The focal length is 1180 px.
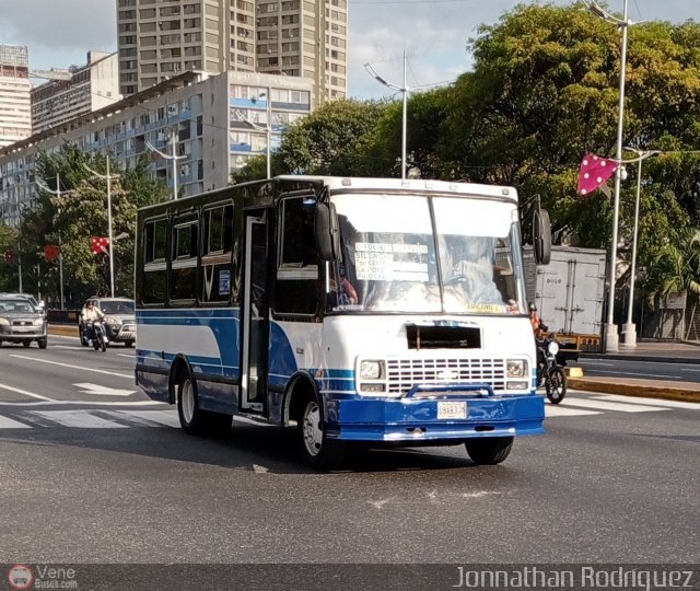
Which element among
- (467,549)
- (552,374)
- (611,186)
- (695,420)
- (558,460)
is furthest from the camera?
(611,186)

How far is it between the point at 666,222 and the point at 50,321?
140 feet

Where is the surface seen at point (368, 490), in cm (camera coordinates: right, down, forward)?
(15, 158, 951)

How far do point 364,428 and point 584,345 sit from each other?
1159 inches

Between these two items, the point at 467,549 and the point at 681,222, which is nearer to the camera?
the point at 467,549

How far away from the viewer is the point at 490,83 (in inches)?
2009

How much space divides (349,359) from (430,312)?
2.91 ft

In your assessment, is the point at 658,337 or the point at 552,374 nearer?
the point at 552,374

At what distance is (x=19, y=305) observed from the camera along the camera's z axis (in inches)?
1604

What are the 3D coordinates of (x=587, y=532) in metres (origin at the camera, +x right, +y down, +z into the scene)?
(1.56, 1.55, 7.72)

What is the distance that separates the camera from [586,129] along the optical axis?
48031mm

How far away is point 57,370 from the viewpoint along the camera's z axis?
26.5m

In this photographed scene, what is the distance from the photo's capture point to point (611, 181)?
50188mm

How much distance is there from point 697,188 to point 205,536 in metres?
46.9

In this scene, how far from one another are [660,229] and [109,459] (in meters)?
41.0

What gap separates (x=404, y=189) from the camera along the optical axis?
10.6 m

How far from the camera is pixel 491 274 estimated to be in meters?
10.7

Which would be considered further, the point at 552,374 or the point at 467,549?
the point at 552,374

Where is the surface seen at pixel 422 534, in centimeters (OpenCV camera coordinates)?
(47, 155, 765)

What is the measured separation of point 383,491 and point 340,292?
180 centimetres

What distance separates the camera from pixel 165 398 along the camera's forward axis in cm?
1438

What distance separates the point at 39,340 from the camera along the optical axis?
39.5 m

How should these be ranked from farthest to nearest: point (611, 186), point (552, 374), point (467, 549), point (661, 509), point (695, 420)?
point (611, 186), point (552, 374), point (695, 420), point (661, 509), point (467, 549)
